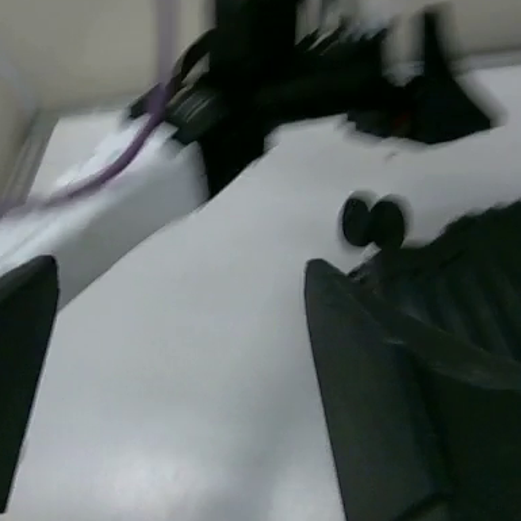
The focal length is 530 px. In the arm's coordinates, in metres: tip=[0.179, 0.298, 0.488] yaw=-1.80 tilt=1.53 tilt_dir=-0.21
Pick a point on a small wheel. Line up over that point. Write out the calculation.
Small wheel: pixel (356, 207)
Spot straight below the gripper: (362, 513)
Error right in the image ≈ 0.051 m
Error up in the image ≈ 0.207 m
Image right, in the arm's axes = (cos(yaw), sin(yaw)) = (cos(-1.80), sin(-1.80)) = (-0.227, -0.974)
Image up, in the arm's axes = (-sin(yaw), cos(yaw)) = (0.974, -0.227)
Move = error right × image right + error up × image up = 0.051 × (-0.227, -0.974) + 0.207 × (0.974, -0.227) = (0.190, -0.097) m
New position = tip + move = (0.179, 0.298) + (0.190, -0.097) = (0.369, 0.201) m
Length of the move = √(0.190² + (-0.097)²) = 0.213 m
Already lined up (within 0.02 m)? 0.213 ≥ 0.02, so no
